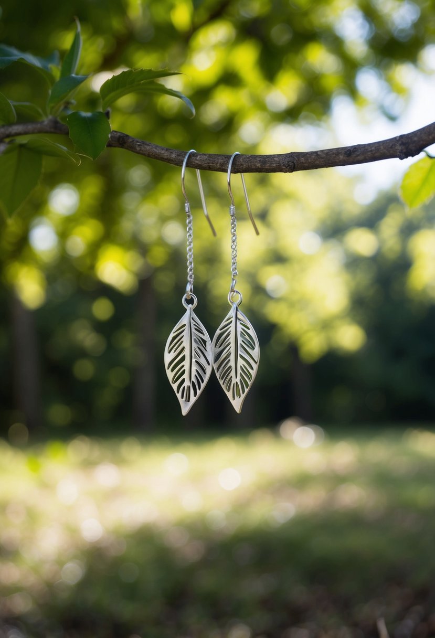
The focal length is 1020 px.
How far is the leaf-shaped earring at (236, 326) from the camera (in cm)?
27.7
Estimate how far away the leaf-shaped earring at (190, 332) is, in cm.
27.8
